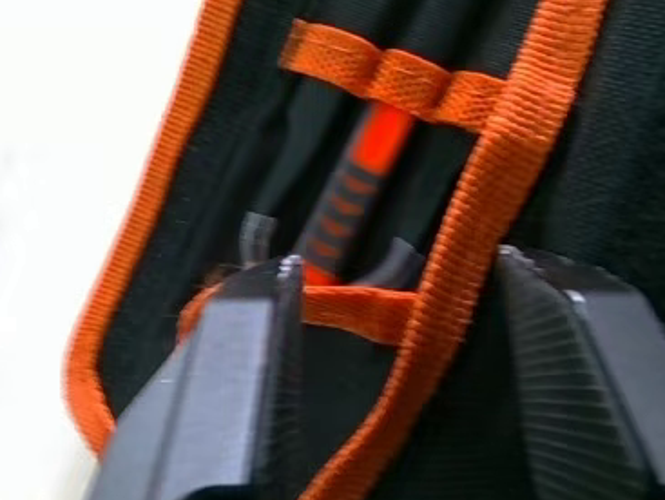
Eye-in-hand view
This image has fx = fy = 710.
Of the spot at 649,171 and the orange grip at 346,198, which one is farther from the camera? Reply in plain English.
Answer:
Seen from the camera, of the orange grip at 346,198 and the spot at 649,171 the further one is the orange grip at 346,198.
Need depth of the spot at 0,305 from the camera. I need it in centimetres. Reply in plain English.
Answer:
The spot at 0,305 sits 20.8 centimetres from the camera.
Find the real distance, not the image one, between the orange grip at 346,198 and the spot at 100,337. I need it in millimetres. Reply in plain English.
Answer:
In the real scene, the orange grip at 346,198 and the spot at 100,337 are separated by 69 millimetres, point to point.
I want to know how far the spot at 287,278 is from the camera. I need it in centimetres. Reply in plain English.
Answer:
The spot at 287,278 lies at roughly 8.8 centimetres from the camera.
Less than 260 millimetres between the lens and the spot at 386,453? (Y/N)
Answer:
Y
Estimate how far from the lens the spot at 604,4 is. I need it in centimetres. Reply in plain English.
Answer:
The depth of the spot at 604,4 is 9.7 centimetres.
